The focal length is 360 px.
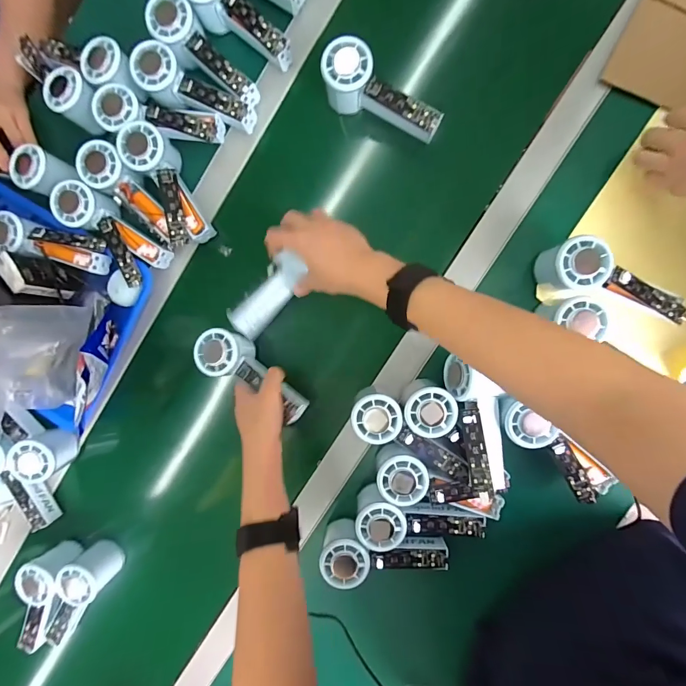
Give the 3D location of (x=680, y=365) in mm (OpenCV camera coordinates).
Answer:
(388, 26, 417)

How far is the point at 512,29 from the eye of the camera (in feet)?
2.454

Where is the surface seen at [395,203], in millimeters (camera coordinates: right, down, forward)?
(157, -416, 1080)

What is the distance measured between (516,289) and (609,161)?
0.179 meters

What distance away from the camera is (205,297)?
2.178 feet

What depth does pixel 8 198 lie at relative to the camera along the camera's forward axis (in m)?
0.516

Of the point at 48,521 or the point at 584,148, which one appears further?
the point at 48,521

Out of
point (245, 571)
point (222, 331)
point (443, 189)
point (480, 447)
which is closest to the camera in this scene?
point (245, 571)

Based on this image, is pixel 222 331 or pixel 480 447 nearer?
pixel 480 447

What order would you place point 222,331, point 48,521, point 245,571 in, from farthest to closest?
point 48,521 > point 222,331 > point 245,571

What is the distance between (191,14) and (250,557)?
61.2 centimetres

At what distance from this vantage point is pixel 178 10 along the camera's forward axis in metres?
0.435

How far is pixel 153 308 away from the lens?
504mm

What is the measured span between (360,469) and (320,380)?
0.517 feet

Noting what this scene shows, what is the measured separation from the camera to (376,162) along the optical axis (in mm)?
1025

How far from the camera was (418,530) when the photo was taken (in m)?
0.423

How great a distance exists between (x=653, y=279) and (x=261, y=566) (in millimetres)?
563

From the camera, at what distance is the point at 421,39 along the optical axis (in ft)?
2.107

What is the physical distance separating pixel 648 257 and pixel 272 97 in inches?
20.80

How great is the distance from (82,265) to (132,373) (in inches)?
6.39

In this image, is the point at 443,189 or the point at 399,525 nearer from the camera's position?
the point at 399,525

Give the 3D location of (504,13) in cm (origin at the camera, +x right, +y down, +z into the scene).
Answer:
(32.8, -66.8, 73.7)

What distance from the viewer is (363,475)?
479 mm
